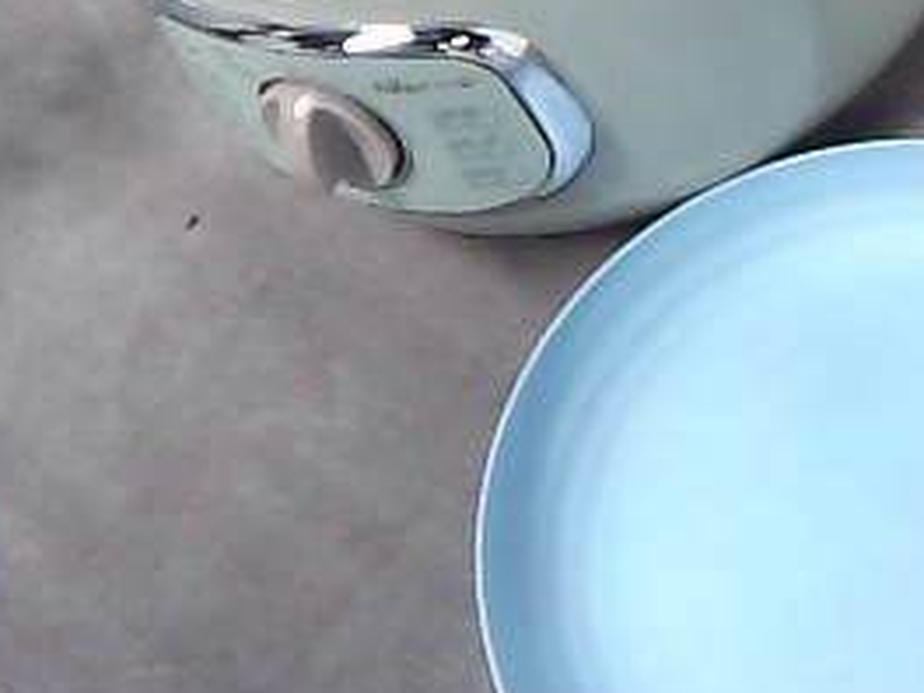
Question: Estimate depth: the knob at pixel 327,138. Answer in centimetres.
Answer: Looks like 39.4 centimetres.

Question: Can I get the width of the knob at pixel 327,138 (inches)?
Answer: Best guess: 1.5 inches.

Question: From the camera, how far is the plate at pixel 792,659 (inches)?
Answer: That's 14.6 inches.

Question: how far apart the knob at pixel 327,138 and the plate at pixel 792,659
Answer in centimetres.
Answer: Best guess: 16.9 centimetres.

